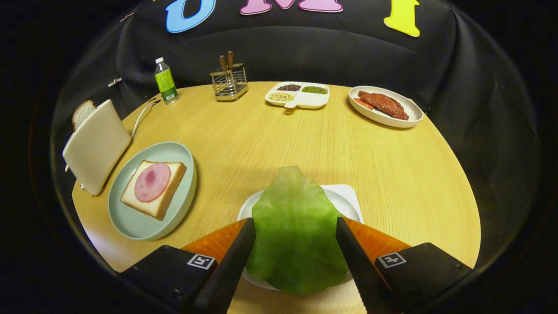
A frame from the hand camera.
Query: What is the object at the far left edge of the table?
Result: It is a white toaster with a slice of bread sticking out of it.
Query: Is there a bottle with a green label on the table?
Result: Yes, there is.
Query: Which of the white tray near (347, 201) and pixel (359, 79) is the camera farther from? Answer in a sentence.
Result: Pixel (359, 79) is the farther one.
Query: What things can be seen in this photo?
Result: There is a lettuce leaf, bread with a pink slice on a plate, a toaster, a bottle, a small metal rack, a divided white dish, a plate of reddish-brown food, a wooden table and colourful letters.
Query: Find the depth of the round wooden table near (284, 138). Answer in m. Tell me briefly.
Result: Approximately 0.316 metres.
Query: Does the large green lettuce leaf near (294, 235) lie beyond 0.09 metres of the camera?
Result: yes
